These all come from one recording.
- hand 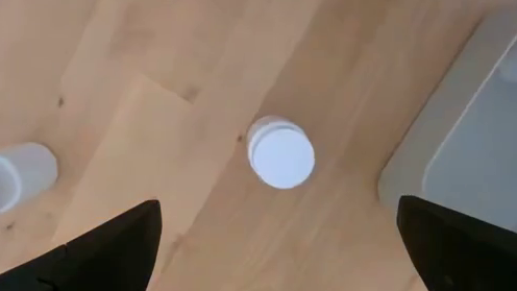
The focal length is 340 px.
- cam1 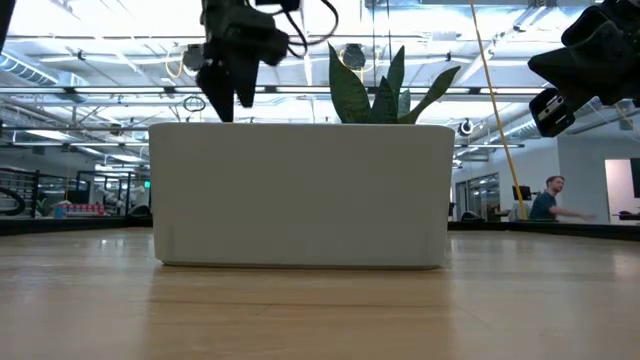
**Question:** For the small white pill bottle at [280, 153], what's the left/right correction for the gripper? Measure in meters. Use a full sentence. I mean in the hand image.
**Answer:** Taken left-right from the claw, the small white pill bottle at [280, 153] is located 0.009 metres right.

